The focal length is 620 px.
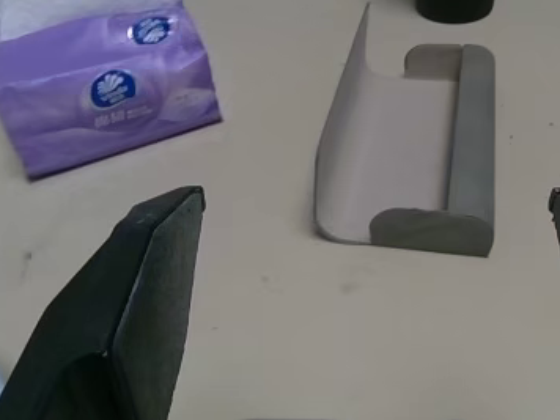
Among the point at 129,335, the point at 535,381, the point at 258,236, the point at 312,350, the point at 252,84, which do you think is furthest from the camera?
the point at 252,84

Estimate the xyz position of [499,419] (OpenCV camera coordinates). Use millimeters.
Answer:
(81, 77, 225)

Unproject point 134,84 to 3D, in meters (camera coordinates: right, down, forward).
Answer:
(-0.080, -0.070, 0.348)

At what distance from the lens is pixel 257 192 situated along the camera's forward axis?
33.6 cm

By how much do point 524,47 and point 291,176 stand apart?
0.199 m

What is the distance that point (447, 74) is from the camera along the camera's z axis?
1.237ft

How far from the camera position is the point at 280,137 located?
1.208 ft

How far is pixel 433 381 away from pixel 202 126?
21.6 cm

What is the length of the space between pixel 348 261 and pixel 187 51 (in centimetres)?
15.4

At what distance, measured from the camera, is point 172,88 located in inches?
14.06

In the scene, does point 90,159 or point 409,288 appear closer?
point 409,288

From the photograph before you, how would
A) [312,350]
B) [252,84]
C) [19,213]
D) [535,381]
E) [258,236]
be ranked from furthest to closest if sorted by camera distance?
[252,84] > [19,213] > [258,236] > [312,350] > [535,381]

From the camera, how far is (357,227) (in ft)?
0.992

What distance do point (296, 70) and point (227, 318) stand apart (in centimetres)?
20.8

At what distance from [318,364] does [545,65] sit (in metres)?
0.262

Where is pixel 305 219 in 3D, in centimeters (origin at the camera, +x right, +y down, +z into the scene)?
(1.4, 0.5, 31.6)

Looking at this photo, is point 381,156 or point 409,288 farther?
point 381,156

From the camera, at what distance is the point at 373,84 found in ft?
1.289

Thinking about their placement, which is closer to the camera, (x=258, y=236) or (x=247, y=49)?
(x=258, y=236)

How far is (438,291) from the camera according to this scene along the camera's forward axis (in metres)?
0.271

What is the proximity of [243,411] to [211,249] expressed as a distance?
3.52 inches

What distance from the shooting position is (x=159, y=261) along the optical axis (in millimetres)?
103

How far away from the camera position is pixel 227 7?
0.508 metres
